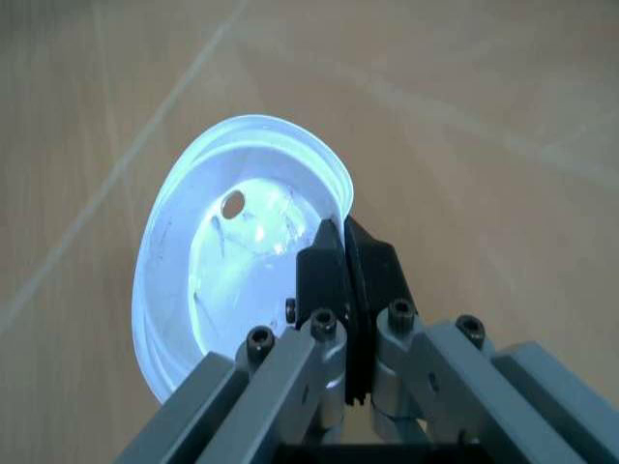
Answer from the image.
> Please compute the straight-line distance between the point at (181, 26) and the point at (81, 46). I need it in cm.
13
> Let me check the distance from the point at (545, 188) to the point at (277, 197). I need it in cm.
33
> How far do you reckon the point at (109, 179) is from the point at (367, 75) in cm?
31
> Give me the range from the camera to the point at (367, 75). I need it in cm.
41
